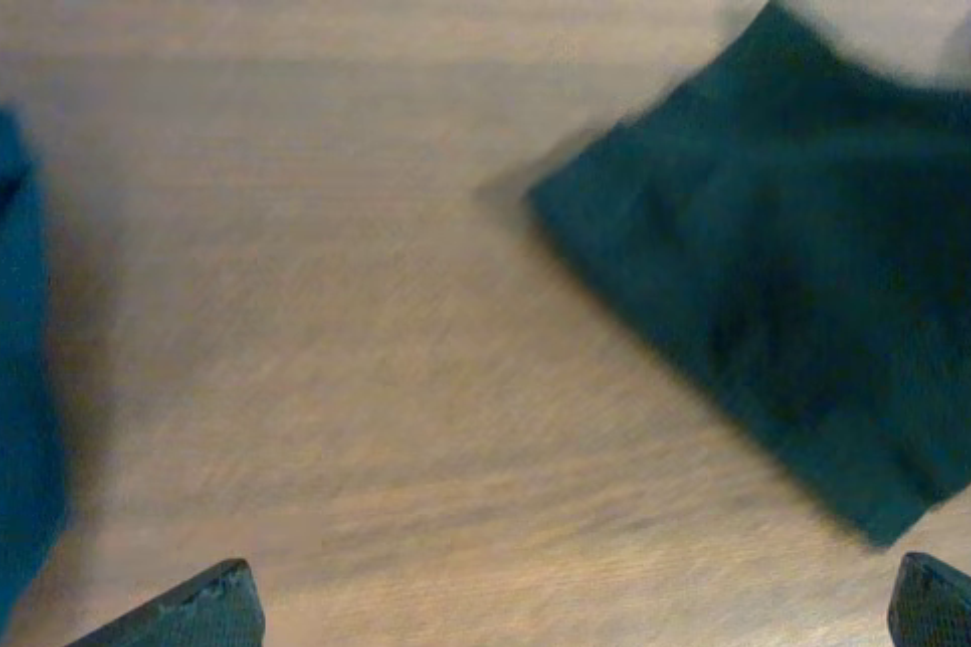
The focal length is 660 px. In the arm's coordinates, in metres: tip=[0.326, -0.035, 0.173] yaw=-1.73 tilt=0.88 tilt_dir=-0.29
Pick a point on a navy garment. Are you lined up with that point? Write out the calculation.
Navy garment: pixel (1, 491)
Where the gripper would land if lowered vertically: (503, 626)
Error right in the picture ~ -0.176 m
Error up in the picture ~ 0.040 m
Picture right, in the arm's axes = (cos(yaw), sin(yaw)) = (cos(-1.73), sin(-1.73)) = (-0.159, -0.987)
Picture up, in the arm's axes = (-sin(yaw), cos(yaw)) = (0.987, -0.159)
Move = error right * picture right + error up * picture up = -0.176 * (-0.159, -0.987) + 0.040 * (0.987, -0.159) = (0.067, 0.167) m
Target = tip + move = (0.326, -0.035) + (0.067, 0.167) = (0.393, 0.132) m
Distance to move = sqrt(0.067**2 + 0.167**2) = 0.180 m
Lined up (within 0.02 m)? 0.180 >= 0.02, so no
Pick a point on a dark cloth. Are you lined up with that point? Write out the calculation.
Dark cloth: pixel (881, 248)
Where the gripper would land if lowered vertically: (503, 626)
Error right in the picture ~ 0.181 m
Error up in the picture ~ 0.181 m
Picture right, in the arm's axes = (cos(yaw), sin(yaw)) = (cos(-1.73), sin(-1.73)) = (-0.159, -0.987)
Picture up, in the arm's axes = (-sin(yaw), cos(yaw)) = (0.987, -0.159)
Move = error right * picture right + error up * picture up = 0.181 * (-0.159, -0.987) + 0.181 * (0.987, -0.159) = (0.150, -0.207) m
Target = tip + move = (0.326, -0.035) + (0.150, -0.207) = (0.476, -0.242) m
Distance to move = sqrt(0.150**2 + (-0.207)**2) = 0.256 m
Lined up (within 0.02 m)? 0.256 >= 0.02, so no
